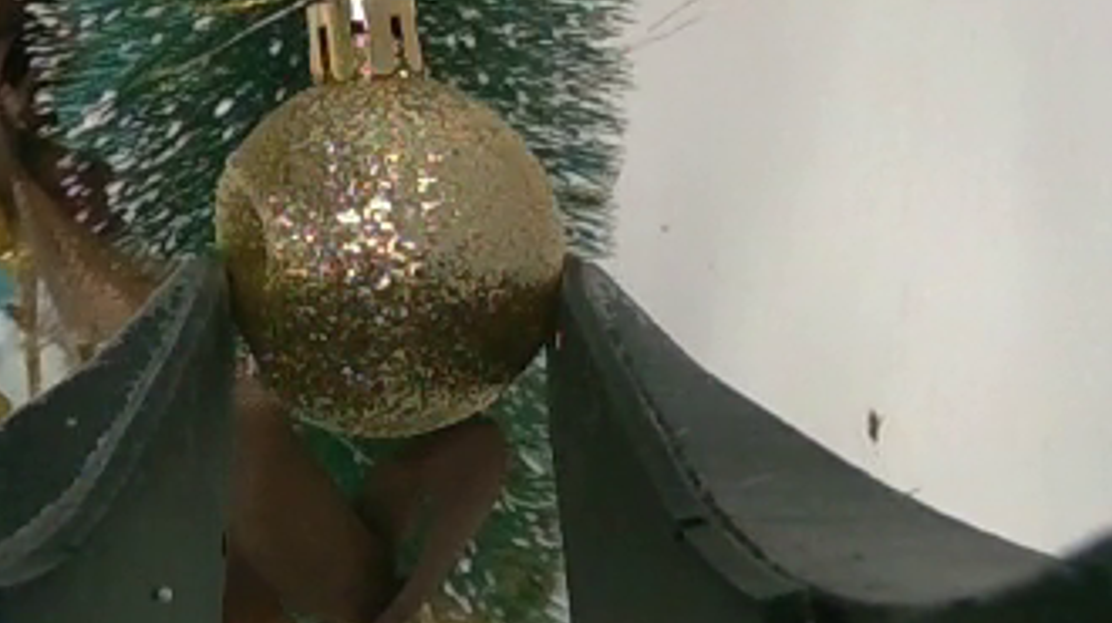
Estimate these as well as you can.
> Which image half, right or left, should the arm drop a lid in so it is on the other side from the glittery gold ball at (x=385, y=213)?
right
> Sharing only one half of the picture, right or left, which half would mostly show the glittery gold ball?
left
